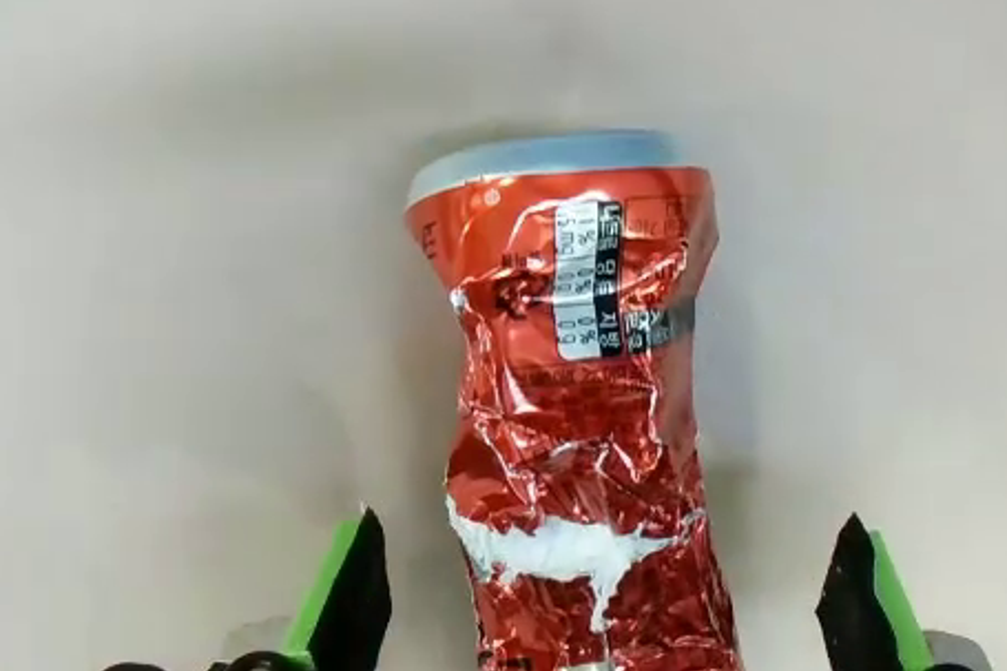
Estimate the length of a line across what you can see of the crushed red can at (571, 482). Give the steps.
Actual size ~ 4.2 cm
Edge pixels: (445, 496), (700, 468)
Size in the image = sqrt((700 - 445)**2 + (496 - 468)**2) = 257 px
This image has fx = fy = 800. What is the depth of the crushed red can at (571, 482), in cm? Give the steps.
Depth = focal length * actual size / size in the image = 800 * 4.2 / 257 = 13.1 cm
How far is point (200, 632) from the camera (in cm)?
15.7
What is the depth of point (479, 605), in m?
0.132
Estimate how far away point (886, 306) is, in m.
0.168
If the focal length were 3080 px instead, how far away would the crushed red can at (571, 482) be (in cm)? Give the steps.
Depth = focal length * actual size / size in the image = 3080 * 4.2 / 257 = 50.3 cm
